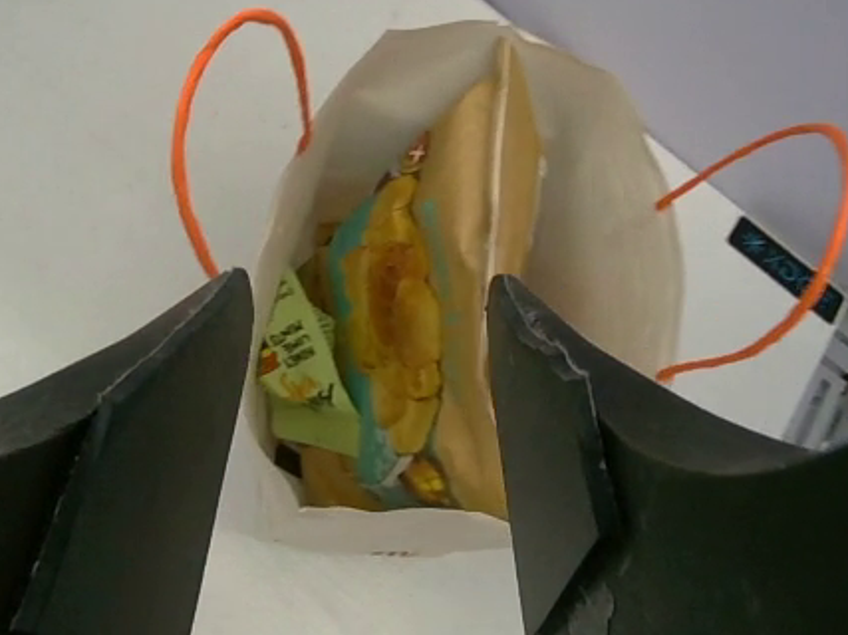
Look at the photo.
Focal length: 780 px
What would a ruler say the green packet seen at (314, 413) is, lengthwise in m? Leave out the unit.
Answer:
0.096
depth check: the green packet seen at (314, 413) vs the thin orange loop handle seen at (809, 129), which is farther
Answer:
thin orange loop handle
